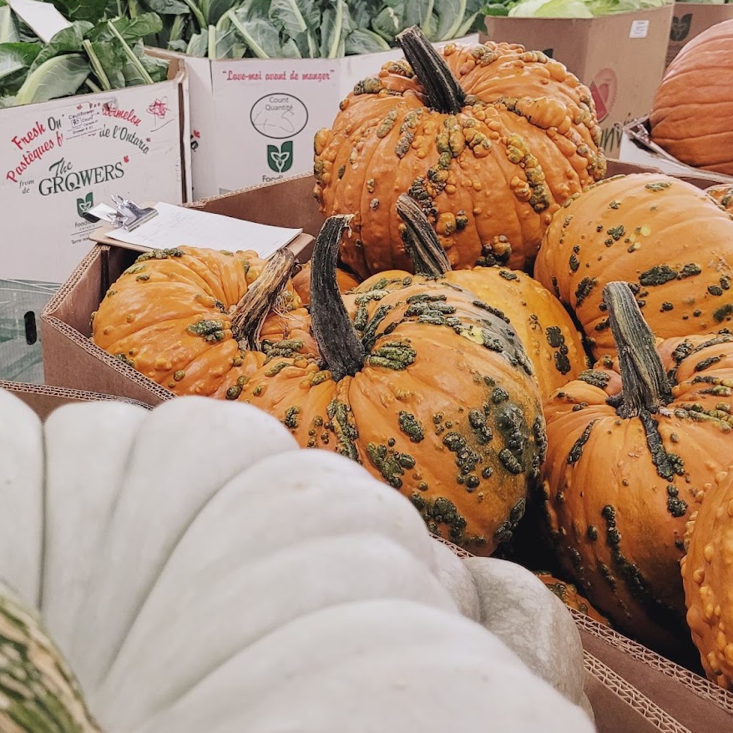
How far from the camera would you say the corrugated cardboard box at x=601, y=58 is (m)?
4.785

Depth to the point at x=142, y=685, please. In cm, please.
179.6

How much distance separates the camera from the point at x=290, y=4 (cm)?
489.1

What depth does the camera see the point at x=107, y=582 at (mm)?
1859

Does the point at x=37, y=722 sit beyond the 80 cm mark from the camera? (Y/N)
Y

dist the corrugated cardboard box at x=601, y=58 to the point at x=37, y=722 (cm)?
387.2

